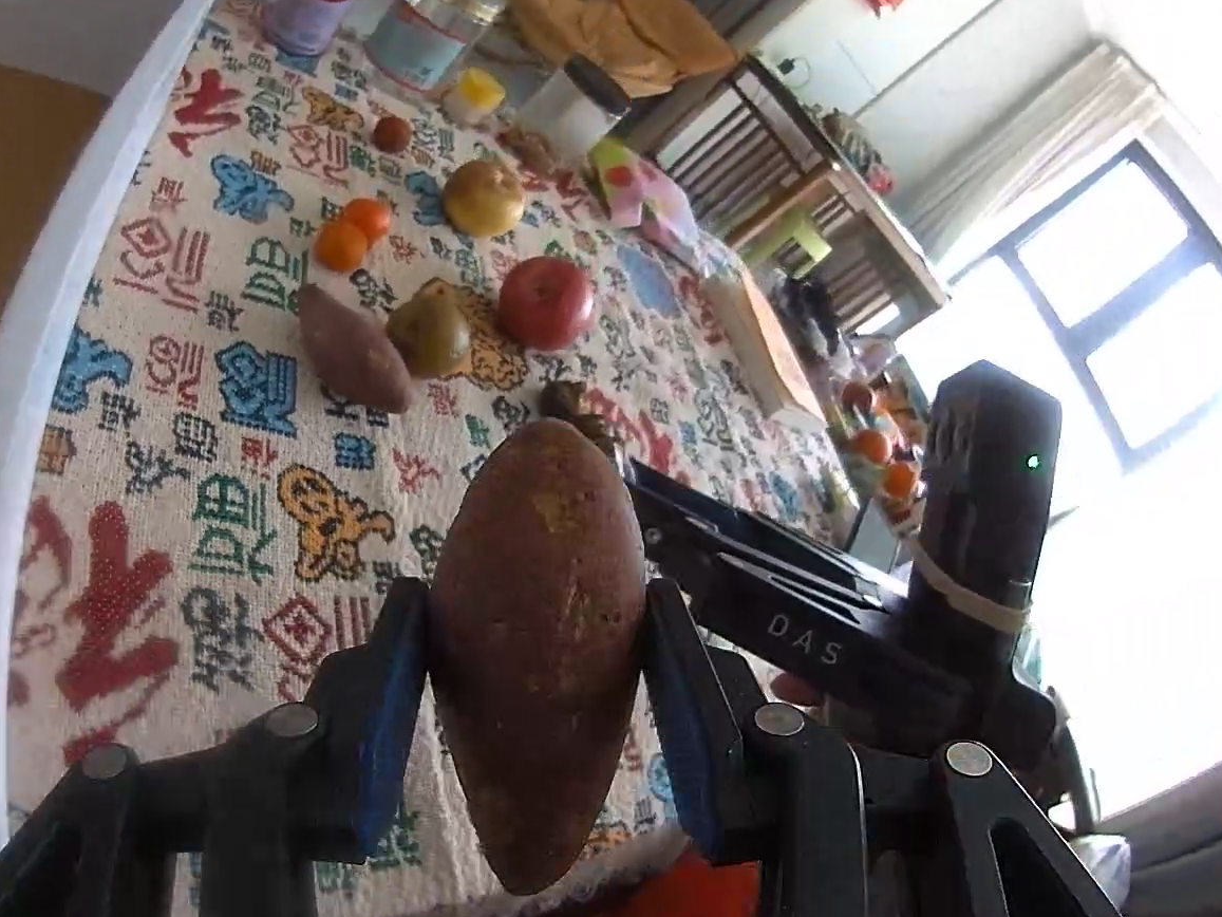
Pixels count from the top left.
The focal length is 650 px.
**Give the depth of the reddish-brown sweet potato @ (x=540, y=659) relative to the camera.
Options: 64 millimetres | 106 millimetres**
106 millimetres

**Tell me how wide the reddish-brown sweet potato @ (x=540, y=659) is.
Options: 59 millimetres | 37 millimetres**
37 millimetres

